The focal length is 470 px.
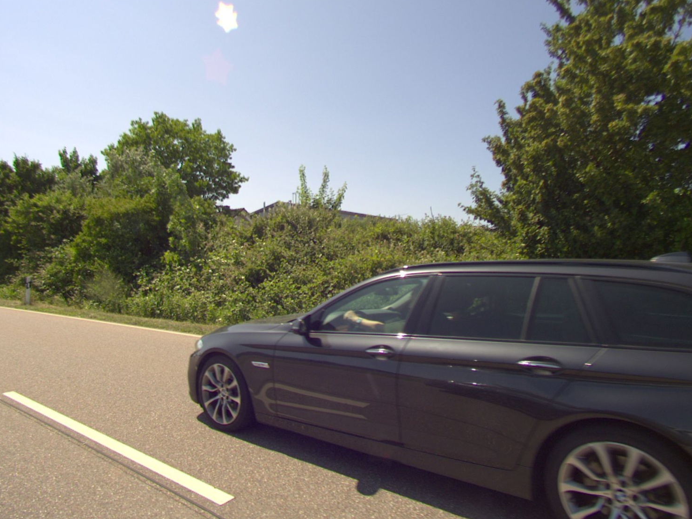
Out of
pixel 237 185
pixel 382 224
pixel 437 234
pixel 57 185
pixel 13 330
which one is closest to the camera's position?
pixel 13 330

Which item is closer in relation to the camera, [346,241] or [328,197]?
[346,241]

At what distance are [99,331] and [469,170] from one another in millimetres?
9139

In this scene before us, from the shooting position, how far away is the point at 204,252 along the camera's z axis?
17309 millimetres

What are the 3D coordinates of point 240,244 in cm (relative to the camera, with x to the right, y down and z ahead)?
(-395, -53, 1708)

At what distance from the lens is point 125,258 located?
703 inches

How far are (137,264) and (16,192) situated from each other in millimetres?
16513

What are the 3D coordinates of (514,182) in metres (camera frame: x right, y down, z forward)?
(3.63, -1.63, 10.58)

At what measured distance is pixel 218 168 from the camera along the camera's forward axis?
37.2 metres

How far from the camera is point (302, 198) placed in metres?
22.6

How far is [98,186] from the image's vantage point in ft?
93.8

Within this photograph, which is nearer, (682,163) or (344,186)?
(682,163)

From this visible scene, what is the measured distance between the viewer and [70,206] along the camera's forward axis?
79.7 feet

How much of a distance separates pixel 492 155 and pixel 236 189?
28856mm

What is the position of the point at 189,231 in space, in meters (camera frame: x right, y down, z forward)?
(-6.09, -1.04, 17.65)

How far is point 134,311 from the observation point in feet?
50.1

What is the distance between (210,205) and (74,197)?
10666mm

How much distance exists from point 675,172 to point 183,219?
1396 cm

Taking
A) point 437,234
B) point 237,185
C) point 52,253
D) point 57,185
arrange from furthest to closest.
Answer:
point 237,185 > point 57,185 > point 52,253 > point 437,234

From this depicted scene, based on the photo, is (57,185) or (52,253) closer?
(52,253)

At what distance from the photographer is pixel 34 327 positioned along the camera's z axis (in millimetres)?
11006

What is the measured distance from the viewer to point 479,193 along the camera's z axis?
1078 centimetres

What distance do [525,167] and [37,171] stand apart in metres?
29.5
